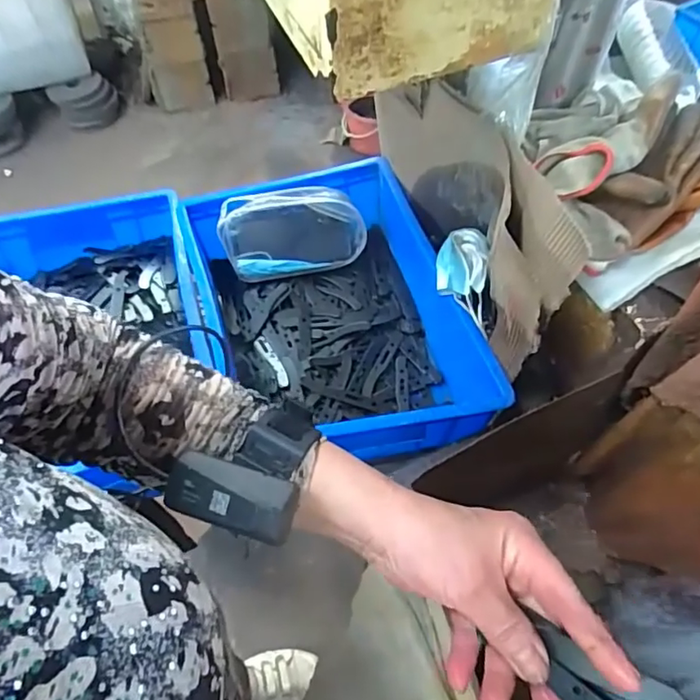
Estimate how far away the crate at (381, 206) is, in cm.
73.2
